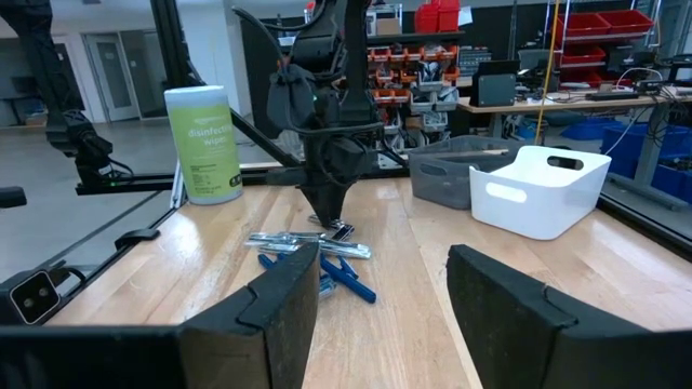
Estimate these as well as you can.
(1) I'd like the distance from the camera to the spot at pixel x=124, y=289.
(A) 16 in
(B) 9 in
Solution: A
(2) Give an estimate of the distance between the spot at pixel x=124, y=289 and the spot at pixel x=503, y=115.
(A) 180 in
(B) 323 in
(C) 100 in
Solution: C
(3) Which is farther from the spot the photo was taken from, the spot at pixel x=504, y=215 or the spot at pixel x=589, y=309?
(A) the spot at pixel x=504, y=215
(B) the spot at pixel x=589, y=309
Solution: A
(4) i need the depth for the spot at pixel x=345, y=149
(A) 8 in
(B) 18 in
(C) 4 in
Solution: B
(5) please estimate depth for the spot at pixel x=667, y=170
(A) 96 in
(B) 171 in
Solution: A
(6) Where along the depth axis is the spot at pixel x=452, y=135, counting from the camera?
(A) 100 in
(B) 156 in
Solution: A
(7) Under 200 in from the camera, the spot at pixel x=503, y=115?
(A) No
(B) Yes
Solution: B
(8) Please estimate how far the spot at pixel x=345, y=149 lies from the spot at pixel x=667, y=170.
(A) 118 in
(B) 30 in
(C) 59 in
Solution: A
